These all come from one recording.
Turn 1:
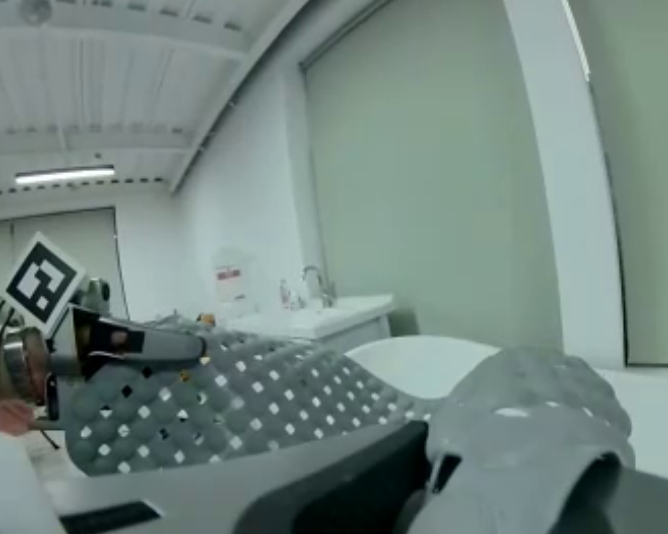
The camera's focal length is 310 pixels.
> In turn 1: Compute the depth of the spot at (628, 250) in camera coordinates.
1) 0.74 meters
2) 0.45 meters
1
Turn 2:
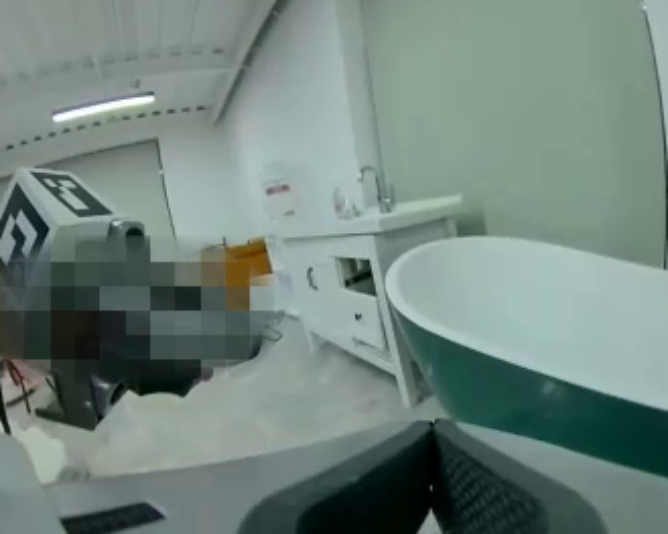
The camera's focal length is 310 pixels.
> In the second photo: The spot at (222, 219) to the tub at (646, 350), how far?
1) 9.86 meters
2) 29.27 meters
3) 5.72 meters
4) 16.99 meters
3
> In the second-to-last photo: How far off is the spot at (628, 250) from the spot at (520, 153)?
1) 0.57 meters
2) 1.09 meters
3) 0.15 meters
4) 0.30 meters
1
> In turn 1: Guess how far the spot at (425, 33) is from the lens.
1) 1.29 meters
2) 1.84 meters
1
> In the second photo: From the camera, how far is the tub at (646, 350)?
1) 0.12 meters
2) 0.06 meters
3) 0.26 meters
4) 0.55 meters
4
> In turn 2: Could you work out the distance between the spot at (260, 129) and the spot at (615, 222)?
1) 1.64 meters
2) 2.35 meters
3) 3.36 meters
3
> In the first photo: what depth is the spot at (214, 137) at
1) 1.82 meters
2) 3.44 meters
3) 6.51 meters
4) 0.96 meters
2
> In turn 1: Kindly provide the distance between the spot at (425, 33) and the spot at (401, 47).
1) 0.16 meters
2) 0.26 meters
1
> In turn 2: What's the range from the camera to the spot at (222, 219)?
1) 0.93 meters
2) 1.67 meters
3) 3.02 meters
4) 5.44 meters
4
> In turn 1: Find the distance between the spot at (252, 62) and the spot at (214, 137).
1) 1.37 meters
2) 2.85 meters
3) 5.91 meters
1
